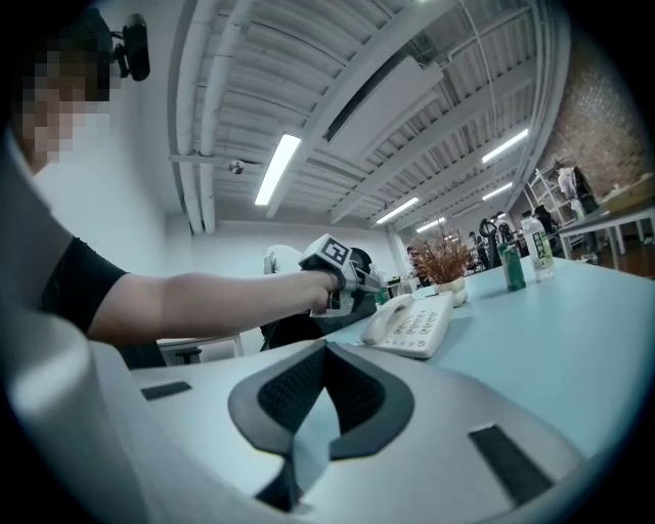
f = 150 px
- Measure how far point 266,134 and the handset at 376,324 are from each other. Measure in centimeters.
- Straight line: 240.9cm.
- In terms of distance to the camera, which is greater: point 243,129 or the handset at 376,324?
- Probably point 243,129.
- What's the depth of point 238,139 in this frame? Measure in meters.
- Point 238,139 sits about 1.548m away.
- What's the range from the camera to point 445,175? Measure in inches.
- Maybe 111.1in.
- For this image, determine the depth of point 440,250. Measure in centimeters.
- Roughly 38.1cm from the viewpoint.
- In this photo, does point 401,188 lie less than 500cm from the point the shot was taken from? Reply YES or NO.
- YES
